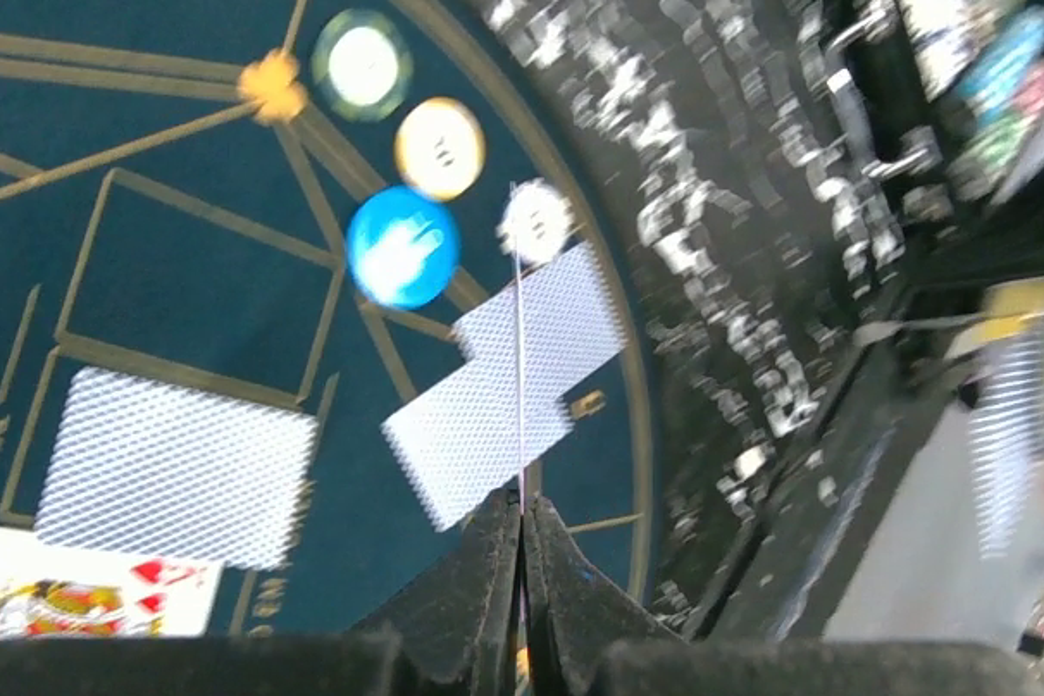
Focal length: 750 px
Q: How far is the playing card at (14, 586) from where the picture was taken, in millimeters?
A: 250 millimeters.
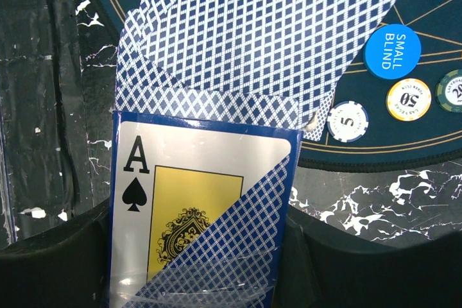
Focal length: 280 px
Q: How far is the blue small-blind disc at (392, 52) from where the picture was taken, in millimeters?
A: 258 millimeters.
